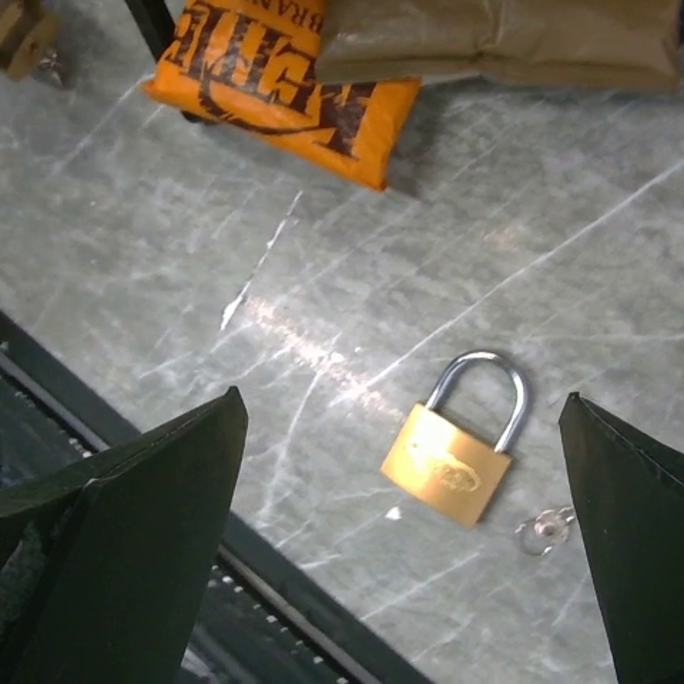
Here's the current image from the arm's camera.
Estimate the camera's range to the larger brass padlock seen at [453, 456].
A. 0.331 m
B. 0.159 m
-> A.
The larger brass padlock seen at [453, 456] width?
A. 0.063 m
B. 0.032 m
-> A.
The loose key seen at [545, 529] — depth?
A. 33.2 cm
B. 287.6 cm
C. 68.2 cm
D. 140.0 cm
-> A.
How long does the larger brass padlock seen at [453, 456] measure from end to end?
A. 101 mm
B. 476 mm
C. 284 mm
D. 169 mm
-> A.
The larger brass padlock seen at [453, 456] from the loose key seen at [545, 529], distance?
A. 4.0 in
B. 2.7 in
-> B.
